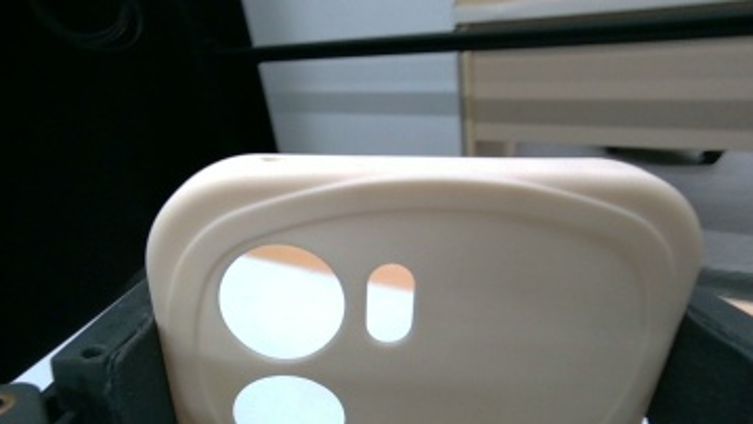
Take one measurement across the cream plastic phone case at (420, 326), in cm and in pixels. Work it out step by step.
Physical span ≈ 8.0 cm
Edge pixels: (160, 328), (676, 326)
Apparent span = √((676 - 160)² + (328 - 326)²) = 516 px
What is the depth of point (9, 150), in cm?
110.9
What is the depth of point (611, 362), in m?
0.072
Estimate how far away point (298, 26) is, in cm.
146.9
